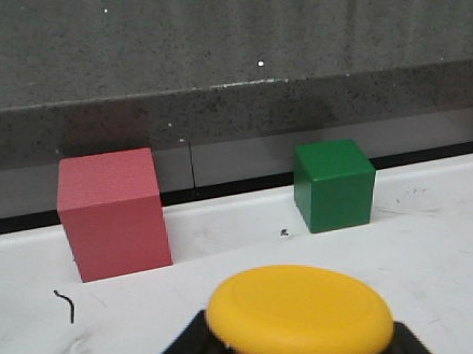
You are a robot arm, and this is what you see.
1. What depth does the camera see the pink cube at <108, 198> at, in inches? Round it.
around 13 in
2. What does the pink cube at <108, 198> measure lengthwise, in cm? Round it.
around 8 cm
